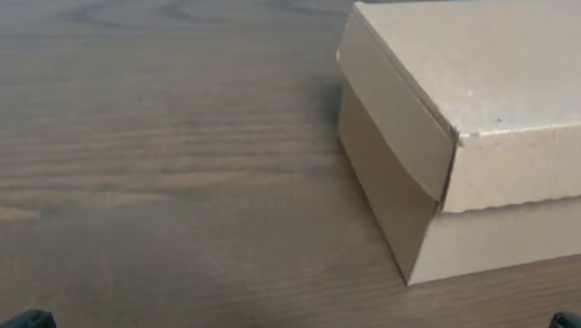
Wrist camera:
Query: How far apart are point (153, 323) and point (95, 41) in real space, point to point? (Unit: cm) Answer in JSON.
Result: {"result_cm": 28.8}
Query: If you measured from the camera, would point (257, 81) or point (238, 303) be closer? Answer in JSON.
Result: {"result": "point (238, 303)"}
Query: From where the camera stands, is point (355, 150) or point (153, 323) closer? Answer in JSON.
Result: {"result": "point (153, 323)"}
